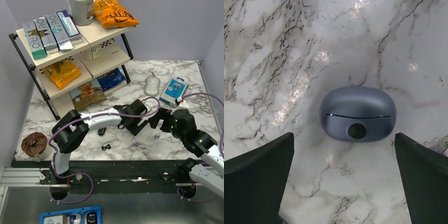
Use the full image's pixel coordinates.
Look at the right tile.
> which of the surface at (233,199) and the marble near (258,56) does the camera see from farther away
The marble near (258,56).
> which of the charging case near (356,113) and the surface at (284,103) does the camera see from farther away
The surface at (284,103).
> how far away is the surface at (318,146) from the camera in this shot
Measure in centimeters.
18.3cm.
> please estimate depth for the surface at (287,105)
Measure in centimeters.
17.1cm.
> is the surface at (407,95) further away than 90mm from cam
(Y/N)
Y.
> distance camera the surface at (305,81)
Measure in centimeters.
16.2cm.
